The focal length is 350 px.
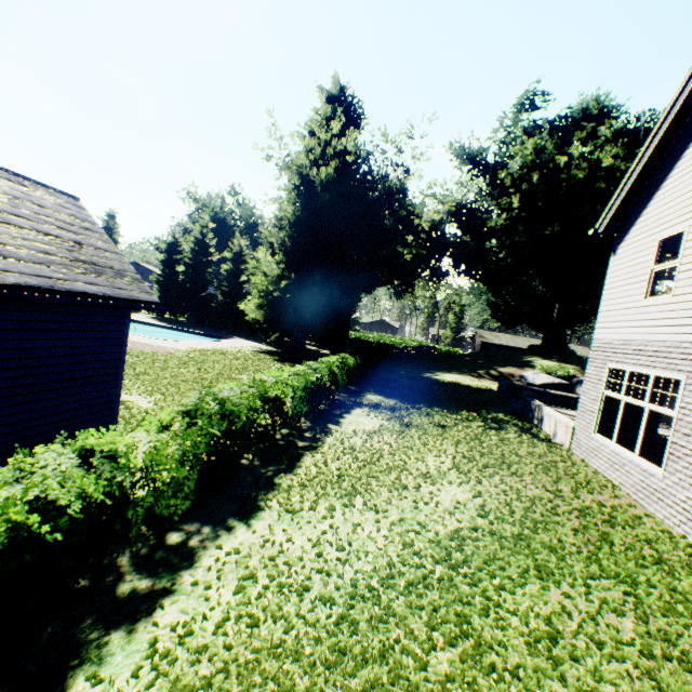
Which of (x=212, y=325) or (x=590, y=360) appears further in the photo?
(x=212, y=325)

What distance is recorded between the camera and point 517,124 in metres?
42.2

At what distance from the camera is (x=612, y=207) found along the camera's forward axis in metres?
10.0

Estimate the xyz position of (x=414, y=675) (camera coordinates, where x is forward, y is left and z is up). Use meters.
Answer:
(3.28, -0.65, -3.12)

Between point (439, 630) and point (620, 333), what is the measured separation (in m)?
9.05

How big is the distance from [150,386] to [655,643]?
14745mm

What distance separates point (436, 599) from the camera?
4.16 metres

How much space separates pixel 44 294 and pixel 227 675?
6.45 m

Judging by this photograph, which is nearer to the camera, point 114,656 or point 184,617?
point 114,656

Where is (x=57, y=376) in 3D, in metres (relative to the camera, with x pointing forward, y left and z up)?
(6.75, 5.62, -0.60)

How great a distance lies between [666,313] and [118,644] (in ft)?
35.7

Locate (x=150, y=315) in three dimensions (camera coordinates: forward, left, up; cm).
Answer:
(4862, 2743, 433)

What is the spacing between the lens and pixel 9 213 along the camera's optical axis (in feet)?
21.7

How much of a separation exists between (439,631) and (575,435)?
9.15 meters

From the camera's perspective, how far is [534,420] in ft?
45.8

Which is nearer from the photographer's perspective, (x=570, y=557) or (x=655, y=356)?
(x=570, y=557)

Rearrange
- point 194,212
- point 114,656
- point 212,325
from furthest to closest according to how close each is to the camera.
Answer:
point 194,212 → point 212,325 → point 114,656

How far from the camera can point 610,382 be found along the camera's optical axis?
31.3ft

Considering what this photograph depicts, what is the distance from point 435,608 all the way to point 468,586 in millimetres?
738

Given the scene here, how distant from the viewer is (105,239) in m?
8.70

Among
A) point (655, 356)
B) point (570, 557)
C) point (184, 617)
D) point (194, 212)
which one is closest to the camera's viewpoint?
point (184, 617)

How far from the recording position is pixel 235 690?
305 centimetres

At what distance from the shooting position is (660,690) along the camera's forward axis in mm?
3254
